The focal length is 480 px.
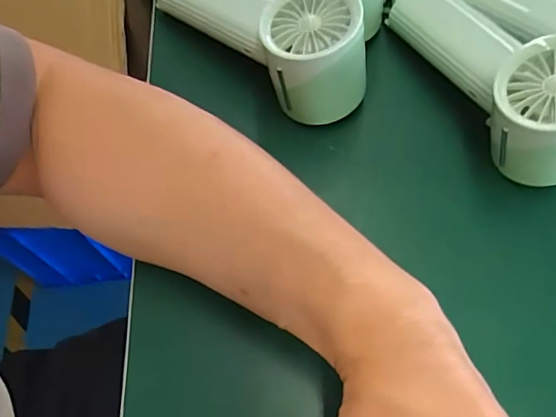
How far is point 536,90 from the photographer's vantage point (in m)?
0.278

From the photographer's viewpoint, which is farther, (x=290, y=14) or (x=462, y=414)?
(x=290, y=14)

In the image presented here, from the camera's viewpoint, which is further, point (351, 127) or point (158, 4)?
point (158, 4)

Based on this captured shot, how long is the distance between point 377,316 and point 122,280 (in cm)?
101.2

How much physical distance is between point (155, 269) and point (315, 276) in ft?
0.402

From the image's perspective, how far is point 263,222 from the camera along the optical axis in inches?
8.84

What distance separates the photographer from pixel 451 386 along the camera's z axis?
7.09 inches

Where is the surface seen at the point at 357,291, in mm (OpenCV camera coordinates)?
(34, 37, 202)

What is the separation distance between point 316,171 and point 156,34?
0.188 meters

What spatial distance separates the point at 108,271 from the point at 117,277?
0.097ft

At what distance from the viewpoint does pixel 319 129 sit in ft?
1.132

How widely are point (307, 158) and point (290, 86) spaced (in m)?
0.054

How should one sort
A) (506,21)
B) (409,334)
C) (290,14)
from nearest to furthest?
1. (409,334)
2. (290,14)
3. (506,21)

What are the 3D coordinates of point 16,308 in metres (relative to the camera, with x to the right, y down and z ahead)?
(-0.613, 0.241, 1.108)

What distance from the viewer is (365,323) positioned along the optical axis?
19.6 cm

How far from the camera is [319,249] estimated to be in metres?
0.213

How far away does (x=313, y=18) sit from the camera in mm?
307

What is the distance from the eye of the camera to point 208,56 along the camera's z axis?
38.8cm

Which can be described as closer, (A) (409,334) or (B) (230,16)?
(A) (409,334)

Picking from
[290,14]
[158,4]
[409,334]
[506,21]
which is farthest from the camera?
[158,4]

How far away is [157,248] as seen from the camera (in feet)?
0.860

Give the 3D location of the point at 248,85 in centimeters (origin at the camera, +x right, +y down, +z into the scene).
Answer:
(-2.1, -8.6, 37.1)
